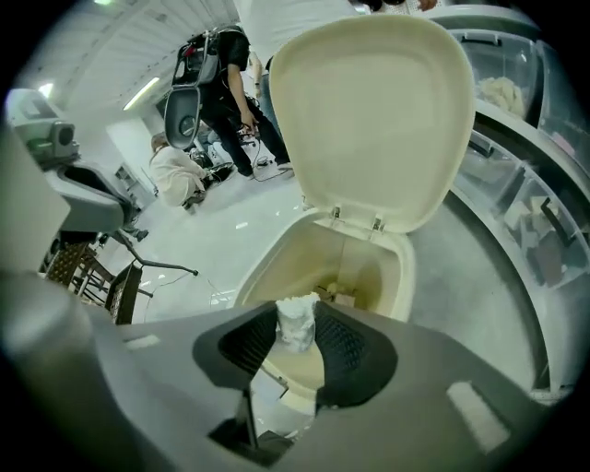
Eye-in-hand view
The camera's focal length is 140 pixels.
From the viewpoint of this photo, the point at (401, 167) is 11.3 cm away.
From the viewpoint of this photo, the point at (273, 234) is 78.6 cm away.
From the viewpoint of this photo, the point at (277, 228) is 80.6 cm away.
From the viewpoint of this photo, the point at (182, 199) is 111.5 cm away.
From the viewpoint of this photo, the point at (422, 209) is 12.9 cm away.
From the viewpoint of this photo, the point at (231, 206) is 109.9 cm away.
